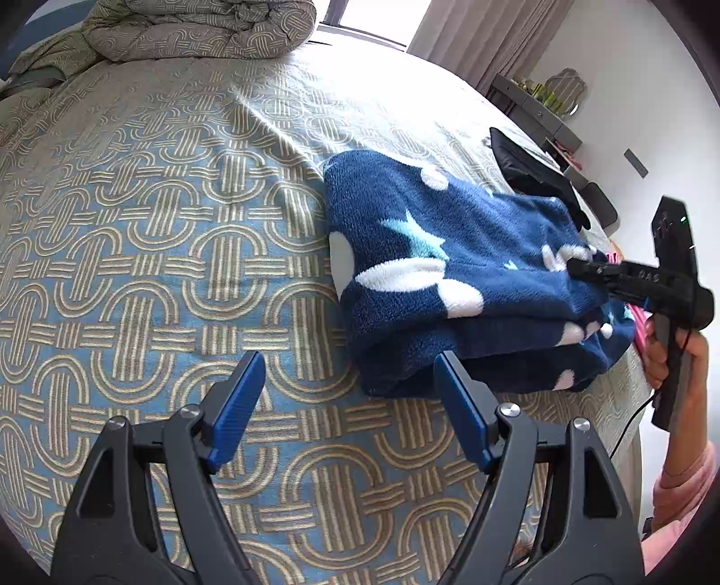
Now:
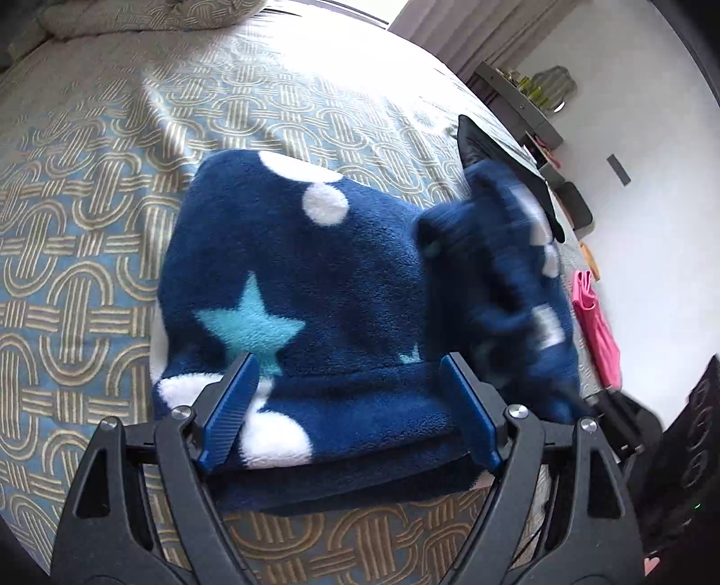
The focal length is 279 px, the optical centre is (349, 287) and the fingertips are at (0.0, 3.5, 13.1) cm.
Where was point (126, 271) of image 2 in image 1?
[275, 232]
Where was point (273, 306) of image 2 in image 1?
[425, 228]
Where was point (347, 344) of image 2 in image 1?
[472, 253]
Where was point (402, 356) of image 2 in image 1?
[505, 264]
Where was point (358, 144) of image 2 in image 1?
[424, 153]
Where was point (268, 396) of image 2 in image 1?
[445, 270]
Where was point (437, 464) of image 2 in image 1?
[544, 345]
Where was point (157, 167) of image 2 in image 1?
[279, 162]
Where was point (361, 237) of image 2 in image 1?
[460, 198]
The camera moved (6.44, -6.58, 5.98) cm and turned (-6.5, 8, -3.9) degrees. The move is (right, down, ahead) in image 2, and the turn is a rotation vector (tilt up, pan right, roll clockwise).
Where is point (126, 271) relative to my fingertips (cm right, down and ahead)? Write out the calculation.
Same point in image 1: (275, 232)
Lens distortion: too large to triangulate
Estimated depth ~ 14.4 cm
Right of the camera ~ -15.1 cm
Down from the camera ~ -1.1 cm
From the fingertips = (right, down, depth) - fingertips = (-15.1, -1.1, 14.4) - (0.0, 3.5, 13.1) = (-15.1, -4.6, 1.3) cm
Between the fingers? no
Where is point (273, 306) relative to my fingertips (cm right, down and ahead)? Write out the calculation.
Same point in image 1: (425, 228)
Lens distortion: small
With the camera's turn undone = (425, 228) rotated by (6.5, -8, 3.9) degrees = (391, 200)
Parallax in x = 391 - 273 = 118 px
Pixels from centre = 391 - 349 = 42 px
Depth = (focal length * move right - pixels from centre * move ahead) / parallax = (279 * 6.44 - 42 * 5.98) / 118 = (1796.76 - 251.16) / 118 = 1545.6 / 118 = 13.1 cm
Right of the camera = (x - centre x) * depth / focal length = (273 - 349) * 13.1 / 279 = -3.6 cm
Down from the camera = (y - centre y) * depth / focal length = (306 - 287) * 13.1 / 279 = 0.9 cm
From the fingertips = (right, down, depth) - fingertips = (-3.6, 0.9, 13.1) - (0.0, 3.5, 13.1) = (-3.6, -2.6, 0.0) cm
Between the fingers? no
